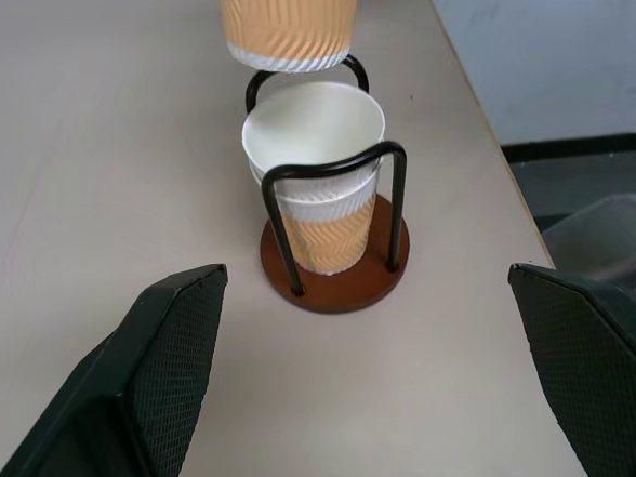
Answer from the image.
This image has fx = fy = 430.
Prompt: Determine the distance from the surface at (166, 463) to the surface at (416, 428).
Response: 19.5 cm

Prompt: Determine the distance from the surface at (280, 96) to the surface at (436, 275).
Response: 15.0 cm

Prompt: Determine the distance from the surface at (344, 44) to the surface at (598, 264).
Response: 35.3 cm

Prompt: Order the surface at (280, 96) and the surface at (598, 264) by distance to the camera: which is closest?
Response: the surface at (280, 96)

